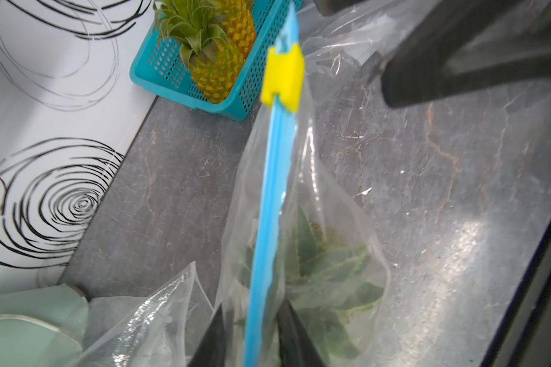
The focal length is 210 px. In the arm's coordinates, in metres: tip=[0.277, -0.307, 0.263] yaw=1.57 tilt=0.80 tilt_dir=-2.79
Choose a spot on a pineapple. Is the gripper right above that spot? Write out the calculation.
Pineapple: pixel (212, 59)
Spot straight below the gripper: (308, 268)
Offset right in the image ≈ -0.103 m
Offset up in the image ≈ 0.279 m
Image right, in the arm's axes = (cos(yaw), sin(yaw)) = (cos(1.57), sin(1.57)) = (0.001, 1.000)
Image up, in the arm's axes = (-sin(yaw), cos(yaw)) = (-1.000, 0.001)
Move = offset right * image right + offset up * image up = -0.103 * (0.001, 1.000) + 0.279 * (-1.000, 0.001) = (-0.279, -0.103) m
Goal = tip + move = (0.277, -0.307) + (-0.279, -0.103) = (-0.002, -0.410) m
Distance to move = sqrt((-0.279)^2 + (-0.103)^2) = 0.297 m
Lined up (within 0.02 m)? 0.297 >= 0.02, so no
